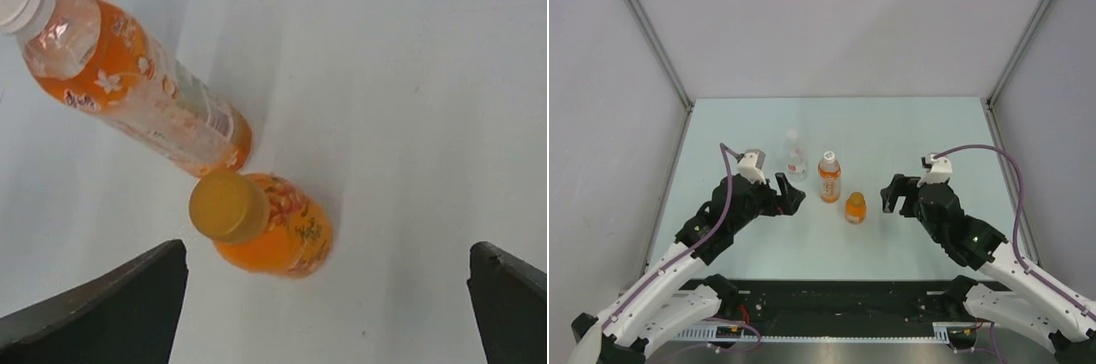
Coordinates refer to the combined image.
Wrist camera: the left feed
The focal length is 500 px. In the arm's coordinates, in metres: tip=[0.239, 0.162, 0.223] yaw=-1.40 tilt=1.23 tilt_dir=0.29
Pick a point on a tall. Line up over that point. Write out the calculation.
Tall: at (134, 78)
Going straight down, the gripper lands at: (427, 312)
Error right in the picture: about -0.127 m
Error up in the picture: about 0.113 m
Picture right, in the arm's axes = (cos(yaw), sin(yaw)) = (cos(-1.40), sin(-1.40)) = (0.170, -0.985)
Picture up, in the arm's axes = (-sin(yaw), cos(yaw)) = (0.985, 0.170)
Move = error right * picture right + error up * picture up = -0.127 * (0.170, -0.985) + 0.113 * (0.985, 0.170) = (0.090, 0.144) m
New position = tip + move = (0.239, 0.162) + (0.090, 0.144) = (0.329, 0.306) m
Length of the move = sqrt(0.090^2 + 0.144^2) = 0.170 m
Already lined up (within 0.02 m)? 0.170 >= 0.02, so no
